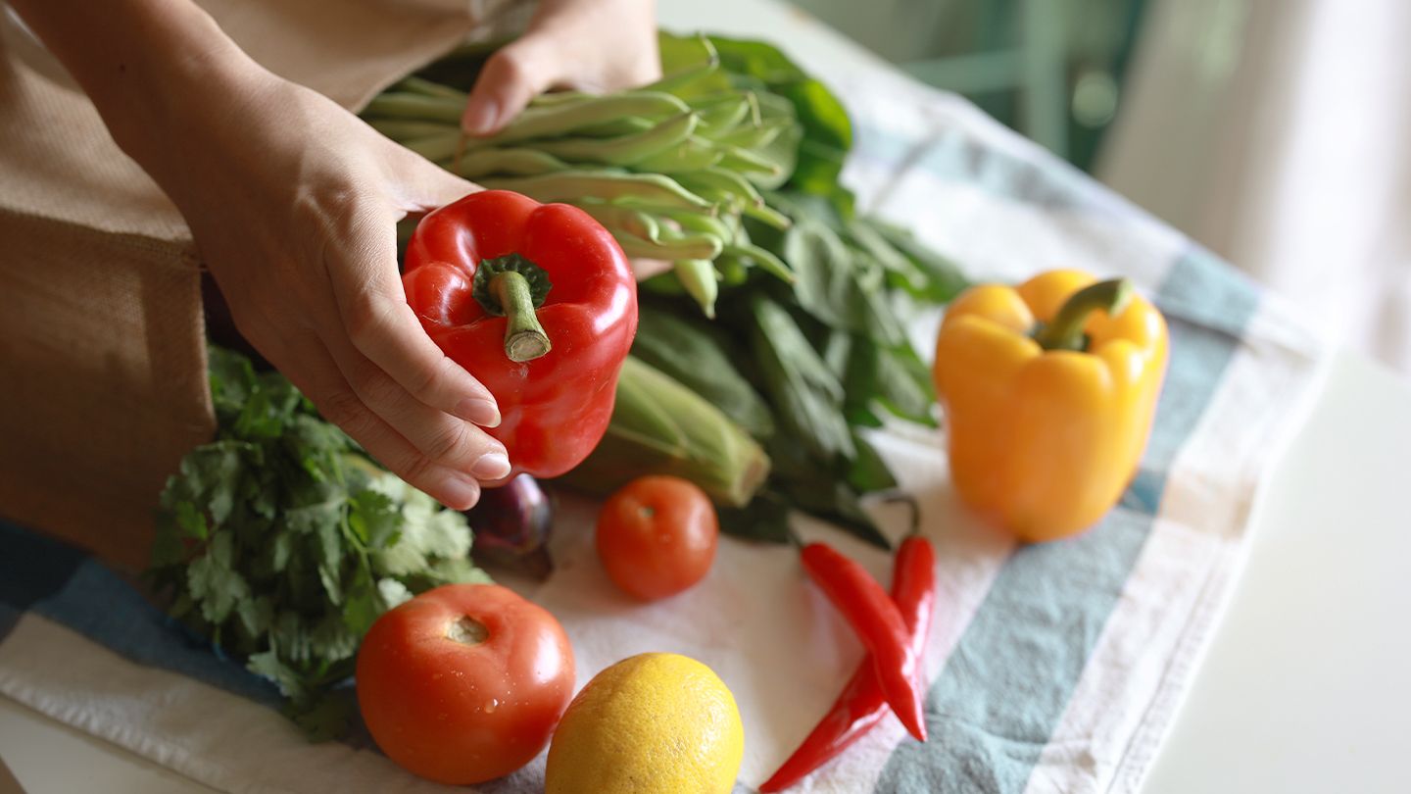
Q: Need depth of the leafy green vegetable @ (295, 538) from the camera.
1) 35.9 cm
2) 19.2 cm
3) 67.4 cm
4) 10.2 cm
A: 3)
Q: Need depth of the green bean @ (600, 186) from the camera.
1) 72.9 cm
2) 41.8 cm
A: 1)
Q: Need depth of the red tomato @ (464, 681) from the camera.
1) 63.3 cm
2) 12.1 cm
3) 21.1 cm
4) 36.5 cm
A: 1)
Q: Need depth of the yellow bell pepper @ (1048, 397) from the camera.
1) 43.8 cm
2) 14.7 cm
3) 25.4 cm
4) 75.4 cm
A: 4)
